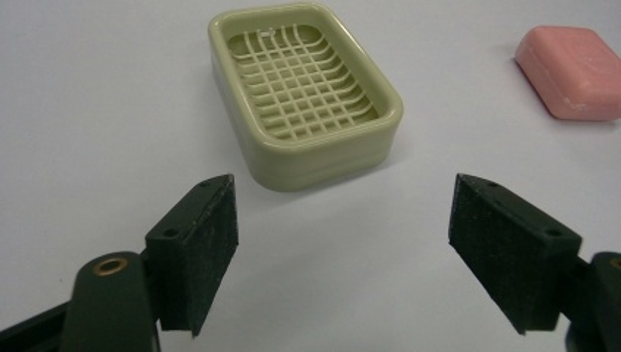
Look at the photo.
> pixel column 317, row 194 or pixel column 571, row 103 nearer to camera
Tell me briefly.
Pixel column 317, row 194 is nearer.
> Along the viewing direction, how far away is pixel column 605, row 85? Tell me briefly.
0.204 m from the camera.
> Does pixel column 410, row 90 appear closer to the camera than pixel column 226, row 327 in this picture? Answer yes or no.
No.
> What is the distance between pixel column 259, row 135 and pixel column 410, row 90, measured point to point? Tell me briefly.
0.128 m
